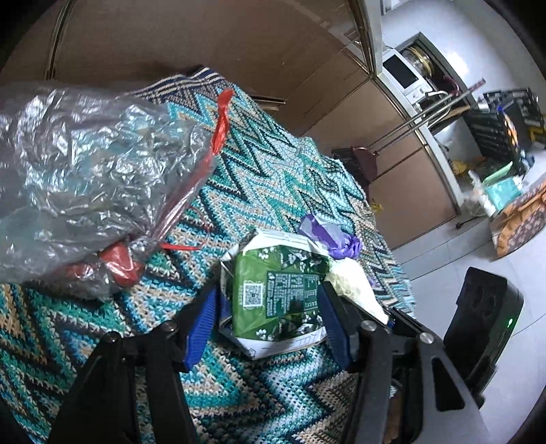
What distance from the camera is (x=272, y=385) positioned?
109 millimetres

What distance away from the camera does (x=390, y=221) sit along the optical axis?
1.111 meters

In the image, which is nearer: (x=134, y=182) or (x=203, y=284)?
(x=134, y=182)

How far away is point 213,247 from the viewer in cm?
13.2

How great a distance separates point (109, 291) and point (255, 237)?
7.9 cm

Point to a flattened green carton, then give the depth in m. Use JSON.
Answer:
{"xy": [276, 290], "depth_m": 0.114}

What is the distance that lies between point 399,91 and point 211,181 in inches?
44.43

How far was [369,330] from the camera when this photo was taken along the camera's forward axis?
0.072m

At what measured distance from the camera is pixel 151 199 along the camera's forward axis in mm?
96

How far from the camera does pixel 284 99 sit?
20.14 inches

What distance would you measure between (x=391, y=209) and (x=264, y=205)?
1.147 metres

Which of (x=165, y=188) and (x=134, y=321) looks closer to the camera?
(x=134, y=321)

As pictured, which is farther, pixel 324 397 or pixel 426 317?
pixel 426 317

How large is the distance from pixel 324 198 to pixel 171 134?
0.619ft

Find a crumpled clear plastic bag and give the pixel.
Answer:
[85, 171]

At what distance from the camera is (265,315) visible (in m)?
0.106

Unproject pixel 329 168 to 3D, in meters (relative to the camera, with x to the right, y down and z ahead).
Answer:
(0.088, -0.090, 0.291)

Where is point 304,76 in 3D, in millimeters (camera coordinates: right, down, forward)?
(90, -403, 437)

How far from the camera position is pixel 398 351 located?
6.2cm
